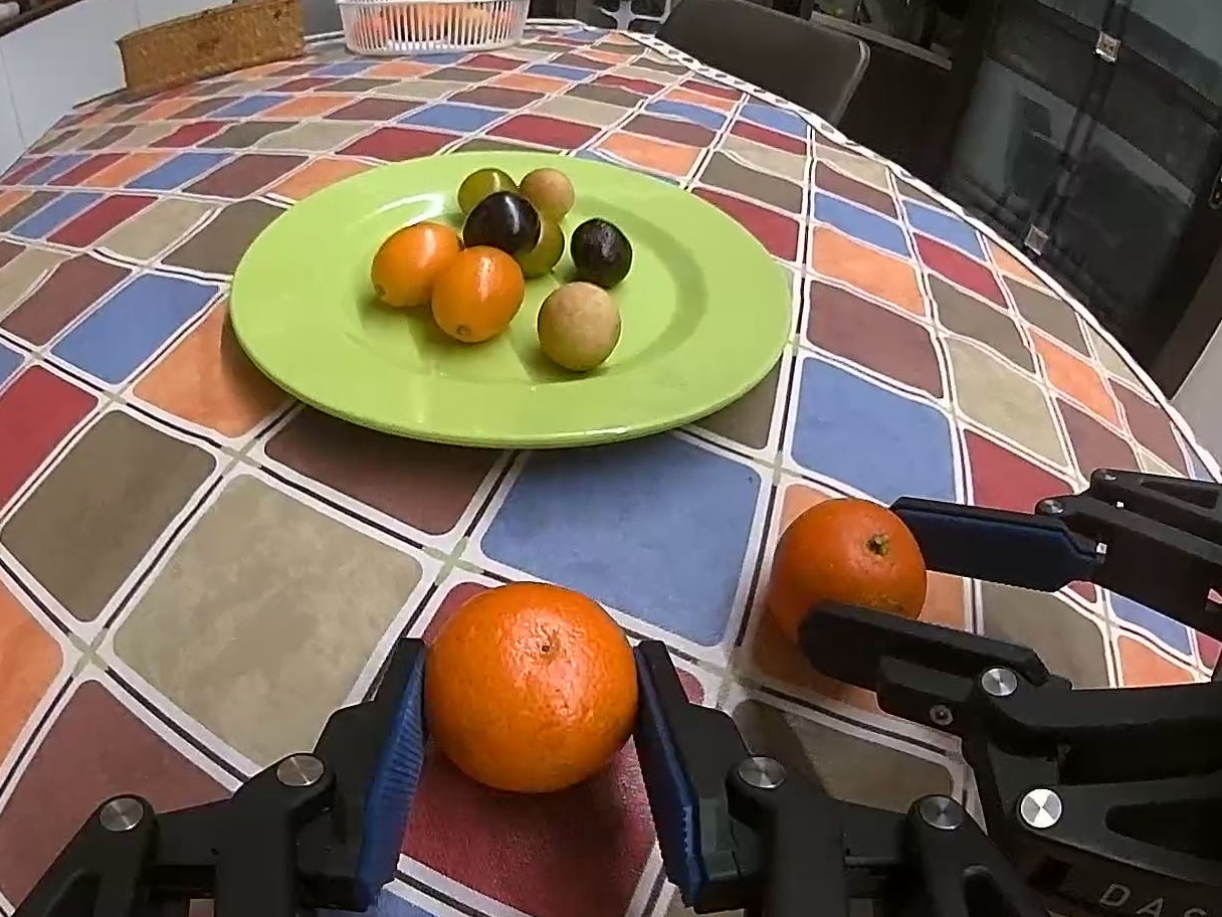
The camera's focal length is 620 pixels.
Q1. Splitting the photo down the middle, which half would be safe to throw away if the part of the wicker box near <210, 43> is needed, right or left?
1) right
2) left
A1. 1) right

Q2. To find the wicker box near <210, 43> in a copy of this photo rotated 180 degrees, should you look on the left or right?
1) left
2) right
A2. 2) right

